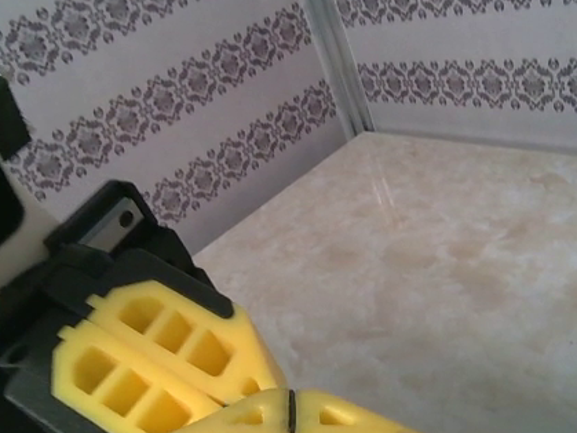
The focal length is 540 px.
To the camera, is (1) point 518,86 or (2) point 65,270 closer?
(2) point 65,270

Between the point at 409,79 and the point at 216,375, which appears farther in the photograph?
the point at 409,79

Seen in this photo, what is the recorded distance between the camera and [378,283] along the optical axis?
584 millimetres

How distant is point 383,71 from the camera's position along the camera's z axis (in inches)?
34.33

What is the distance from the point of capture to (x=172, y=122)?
782 millimetres

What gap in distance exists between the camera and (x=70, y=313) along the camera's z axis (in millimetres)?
149

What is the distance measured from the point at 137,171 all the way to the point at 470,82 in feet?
1.588

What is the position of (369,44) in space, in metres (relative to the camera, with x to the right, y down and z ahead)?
(0.130, -0.274, 0.862)

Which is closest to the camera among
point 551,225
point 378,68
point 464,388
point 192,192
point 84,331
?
point 84,331

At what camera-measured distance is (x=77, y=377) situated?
0.447 feet

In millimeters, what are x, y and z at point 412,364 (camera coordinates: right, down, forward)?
(109, 130, 475)

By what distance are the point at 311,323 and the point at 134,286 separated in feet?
1.418

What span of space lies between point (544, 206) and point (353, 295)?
231 mm

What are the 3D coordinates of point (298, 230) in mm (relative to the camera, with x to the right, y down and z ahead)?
(13, 20, 738)

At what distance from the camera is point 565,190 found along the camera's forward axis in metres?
0.597

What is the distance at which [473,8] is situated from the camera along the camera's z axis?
2.255ft

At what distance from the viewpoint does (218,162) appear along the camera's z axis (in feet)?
2.751

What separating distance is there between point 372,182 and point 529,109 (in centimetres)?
22.7

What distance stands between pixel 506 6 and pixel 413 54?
17.2 centimetres

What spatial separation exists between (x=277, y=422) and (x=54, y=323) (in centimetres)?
9.5

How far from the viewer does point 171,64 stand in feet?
2.502

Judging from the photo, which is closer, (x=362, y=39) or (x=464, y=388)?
(x=464, y=388)

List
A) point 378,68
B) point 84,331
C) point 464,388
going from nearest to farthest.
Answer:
point 84,331, point 464,388, point 378,68
